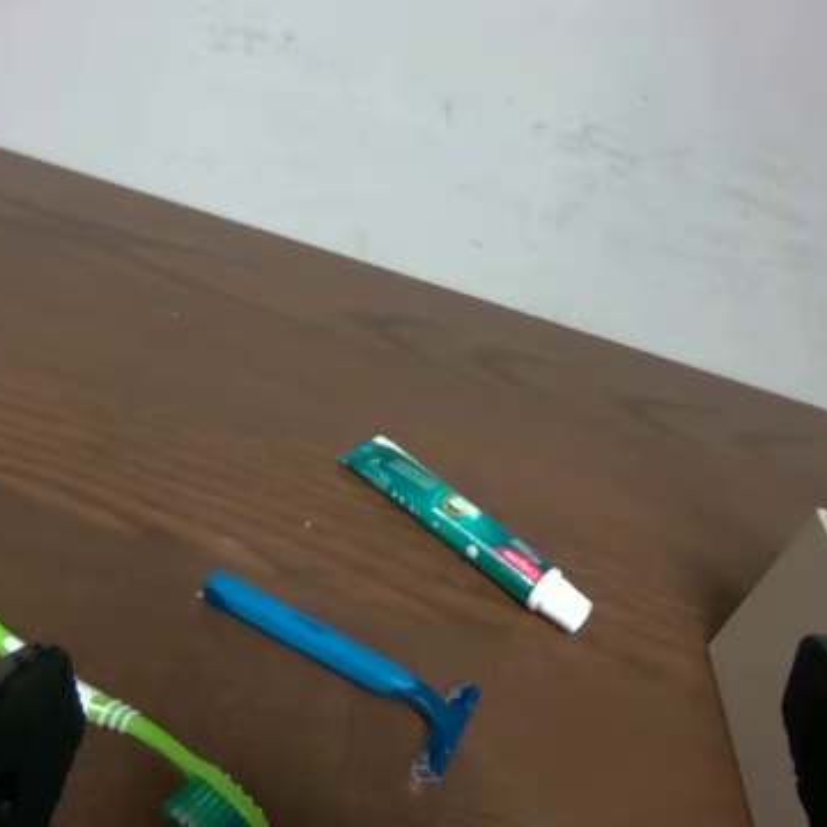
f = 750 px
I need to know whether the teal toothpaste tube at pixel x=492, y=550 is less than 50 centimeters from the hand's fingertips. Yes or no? Yes
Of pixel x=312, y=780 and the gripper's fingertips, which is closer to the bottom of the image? Pixel x=312, y=780
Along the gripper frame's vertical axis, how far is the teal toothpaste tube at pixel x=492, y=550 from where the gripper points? 13.4 centimeters down
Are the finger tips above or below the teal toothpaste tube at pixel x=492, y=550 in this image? Below
